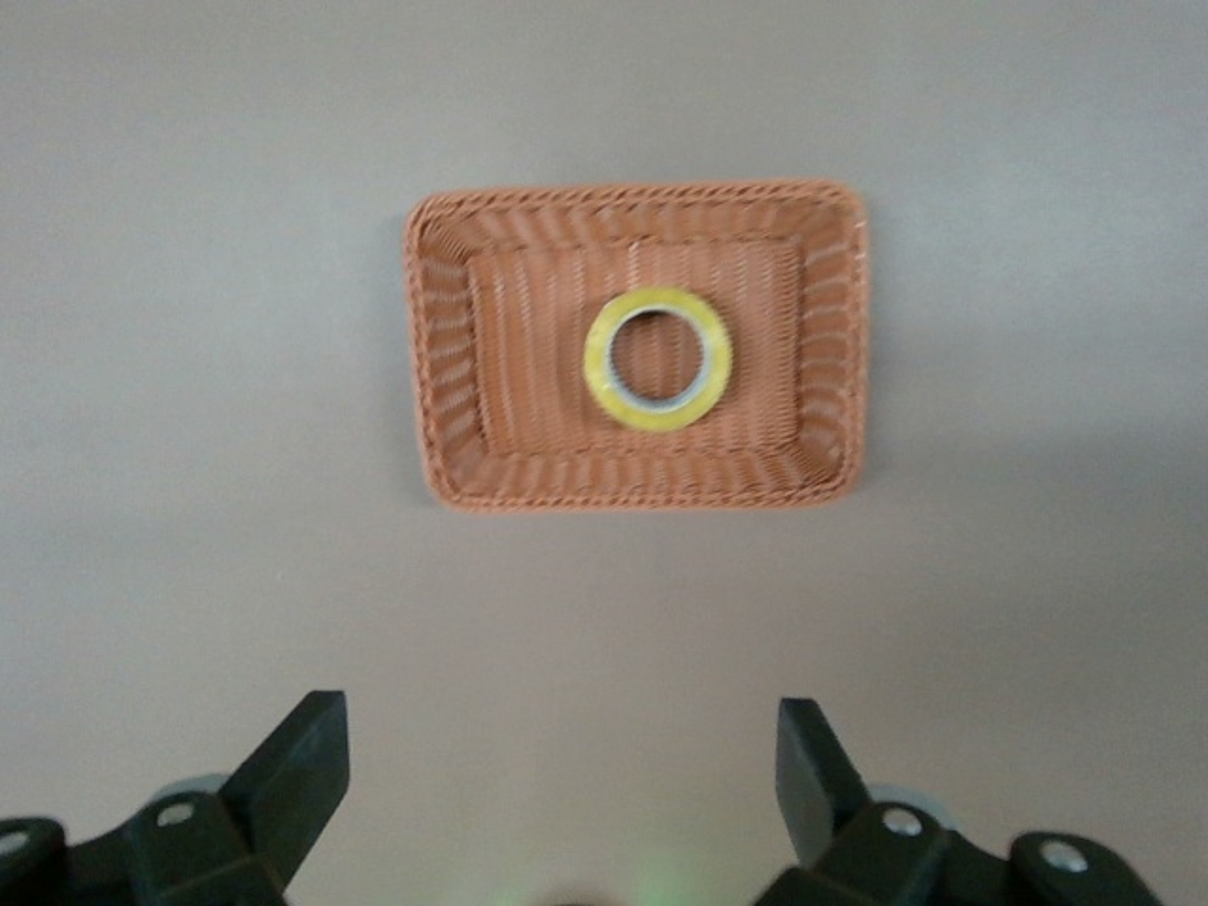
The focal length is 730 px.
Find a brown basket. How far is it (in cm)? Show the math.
Position in the image: (514, 268)
Opposite edges: (414, 353), (865, 341)
Size in pixels = sqrt((865 - 414)**2 + (353 - 341)**2) = 451 px
True size ~ 34.4 cm
Distance from the camera = focal length * true size / size in pixels = 730 * 34.4 / 451 = 55.7 cm
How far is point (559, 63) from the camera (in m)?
0.574
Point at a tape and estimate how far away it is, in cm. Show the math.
Position in the image: (644, 414)
Opposite edges: (584, 359), (731, 359)
Size in pixels = 731 - 584 = 147 px
True size ~ 11.4 cm
Distance from the camera = focal length * true size / size in pixels = 730 * 11.4 / 147 = 56.6 cm
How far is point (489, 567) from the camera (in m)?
0.663
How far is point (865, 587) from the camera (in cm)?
65.4
